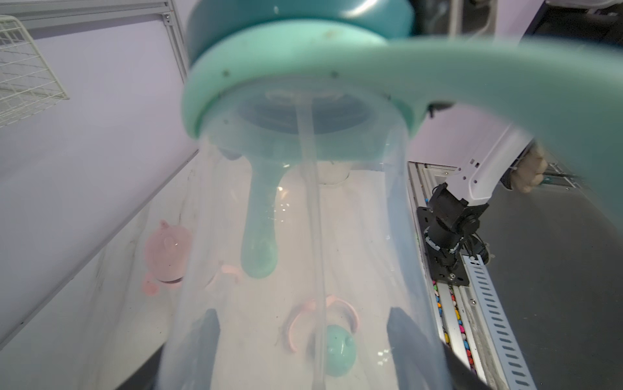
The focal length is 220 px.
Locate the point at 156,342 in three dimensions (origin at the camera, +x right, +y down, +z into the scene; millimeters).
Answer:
(-251, 236, 367)

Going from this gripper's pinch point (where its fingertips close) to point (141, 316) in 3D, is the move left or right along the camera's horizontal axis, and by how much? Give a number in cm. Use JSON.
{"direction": "left", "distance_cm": 29.6}

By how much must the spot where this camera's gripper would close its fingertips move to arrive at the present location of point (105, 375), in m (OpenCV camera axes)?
(-0.306, 0.212, 0.238)

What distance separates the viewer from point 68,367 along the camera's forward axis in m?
0.34

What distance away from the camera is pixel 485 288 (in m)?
0.45

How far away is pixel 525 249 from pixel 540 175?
10.40 inches

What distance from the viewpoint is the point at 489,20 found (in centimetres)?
6.9

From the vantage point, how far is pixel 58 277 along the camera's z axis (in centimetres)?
44.6

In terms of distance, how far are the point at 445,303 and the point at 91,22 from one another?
34.45 inches

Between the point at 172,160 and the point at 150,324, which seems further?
the point at 172,160

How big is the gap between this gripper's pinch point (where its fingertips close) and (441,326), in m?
0.43

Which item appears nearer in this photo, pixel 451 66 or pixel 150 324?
pixel 451 66

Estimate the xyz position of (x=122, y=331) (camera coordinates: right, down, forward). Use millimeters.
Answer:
(-316, 225, 376)

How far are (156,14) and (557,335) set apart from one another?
43.30 inches

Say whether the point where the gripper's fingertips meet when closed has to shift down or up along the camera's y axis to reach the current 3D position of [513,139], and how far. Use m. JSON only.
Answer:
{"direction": "up", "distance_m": 0.123}

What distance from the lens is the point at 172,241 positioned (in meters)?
0.29

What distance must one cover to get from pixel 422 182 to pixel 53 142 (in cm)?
88.4

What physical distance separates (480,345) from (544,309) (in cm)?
16.8

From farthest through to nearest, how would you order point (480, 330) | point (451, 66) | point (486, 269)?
point (486, 269), point (480, 330), point (451, 66)

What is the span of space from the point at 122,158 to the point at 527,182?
43.98 inches

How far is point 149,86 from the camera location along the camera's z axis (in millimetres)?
589

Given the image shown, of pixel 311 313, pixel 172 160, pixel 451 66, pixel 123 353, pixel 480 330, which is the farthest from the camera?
pixel 172 160

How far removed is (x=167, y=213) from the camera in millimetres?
571

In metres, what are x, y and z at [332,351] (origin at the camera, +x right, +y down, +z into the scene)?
(0.036, 0.205, 0.301)

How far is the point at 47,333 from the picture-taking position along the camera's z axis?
37.0 cm

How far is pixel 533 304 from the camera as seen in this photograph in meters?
0.43

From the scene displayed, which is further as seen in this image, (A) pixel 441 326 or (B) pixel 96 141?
(B) pixel 96 141
